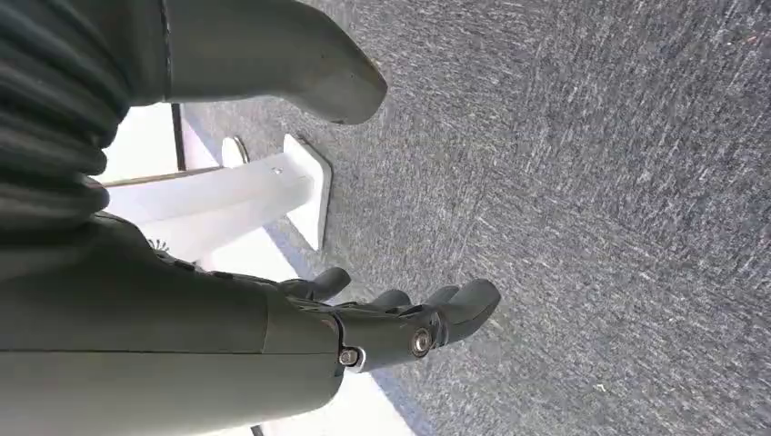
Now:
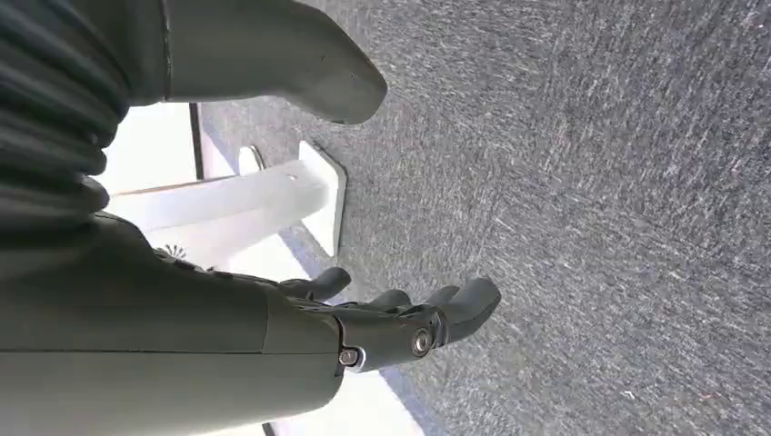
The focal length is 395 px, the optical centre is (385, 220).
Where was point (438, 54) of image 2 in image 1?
[424, 53]
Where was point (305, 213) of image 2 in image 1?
[289, 207]
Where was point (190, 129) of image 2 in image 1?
[171, 118]
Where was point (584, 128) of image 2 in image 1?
[563, 133]
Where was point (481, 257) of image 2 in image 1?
[463, 254]
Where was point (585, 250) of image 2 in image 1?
[562, 250]
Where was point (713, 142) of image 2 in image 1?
[683, 151]
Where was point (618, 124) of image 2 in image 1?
[596, 131]
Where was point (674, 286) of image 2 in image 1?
[644, 286]
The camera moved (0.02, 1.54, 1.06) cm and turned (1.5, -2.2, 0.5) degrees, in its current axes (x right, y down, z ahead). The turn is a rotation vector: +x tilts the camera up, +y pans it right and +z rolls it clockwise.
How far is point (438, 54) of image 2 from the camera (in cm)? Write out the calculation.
Match in image 1: (424, 53)
Lens distortion: small
Corrected for the turn = (424, 53) rotated by (-1.5, 2.2, -0.5) degrees = (437, 64)
Disparity in y = 64 - 54 = 10 px
Pixels from centre = 64 - 220 = -156 px
Depth = (focal length · move down - pixels from centre · move ahead) / disparity = (395 · 1.54 - (-156) · 1.06) / 10 = (608.3 - (-165.36)) / 10 = 773.66 / 10 = 77.4 cm
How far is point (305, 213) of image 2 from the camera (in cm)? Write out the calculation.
Match in image 1: (289, 207)
Lens distortion: small
Corrected for the turn = (289, 207) rotated by (-1.5, 2.2, -0.5) degrees = (305, 218)
Disparity in y = 218 - 213 = 5 px, too small to triangulate
Estimated depth ≈ 118.8 cm
